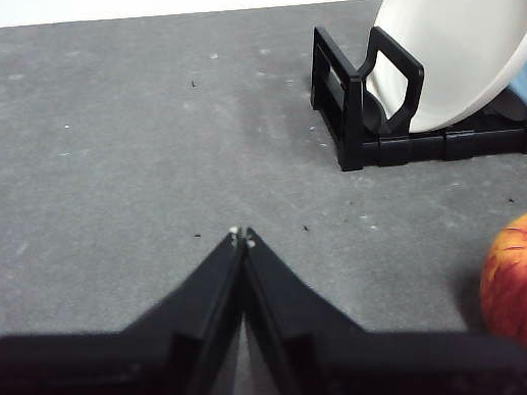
**The apple at pixel (521,275) never gets reached by a sideways scan starting at the image centre if the scan goes which way, right or left?**
Left

**With pixel columns counted from the left edge, is the centre column minus the plate at pixel (471,2)'s column positive or negative?**
Negative

